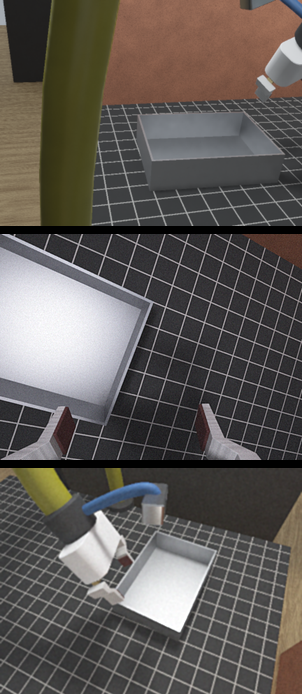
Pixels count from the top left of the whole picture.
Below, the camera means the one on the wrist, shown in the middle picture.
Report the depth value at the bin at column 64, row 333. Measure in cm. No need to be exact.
25 cm
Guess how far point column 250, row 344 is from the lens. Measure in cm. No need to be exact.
33 cm
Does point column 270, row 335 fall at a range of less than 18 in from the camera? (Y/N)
Y
